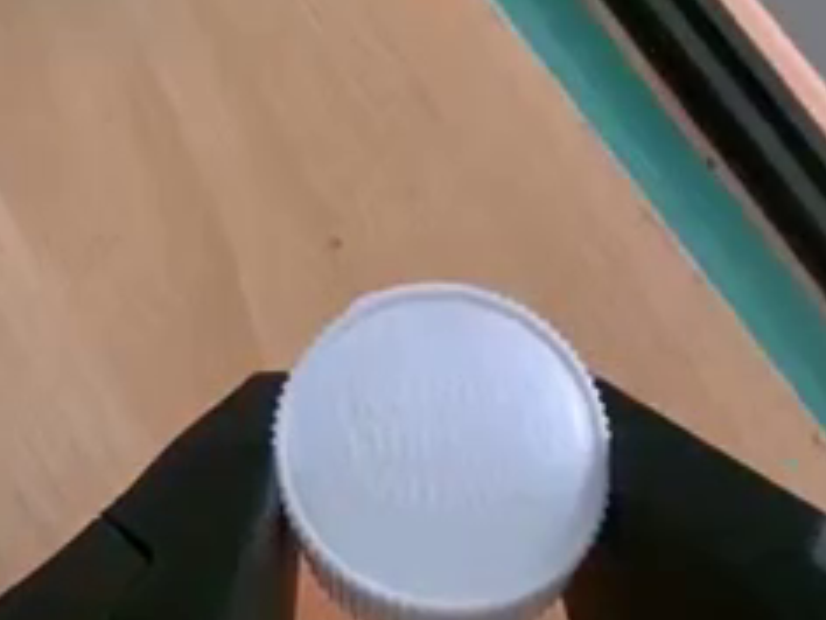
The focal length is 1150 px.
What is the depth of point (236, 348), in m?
0.16
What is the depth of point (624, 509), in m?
0.09
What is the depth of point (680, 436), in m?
0.09
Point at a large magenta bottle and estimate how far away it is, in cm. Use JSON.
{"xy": [442, 464], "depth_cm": 7.8}
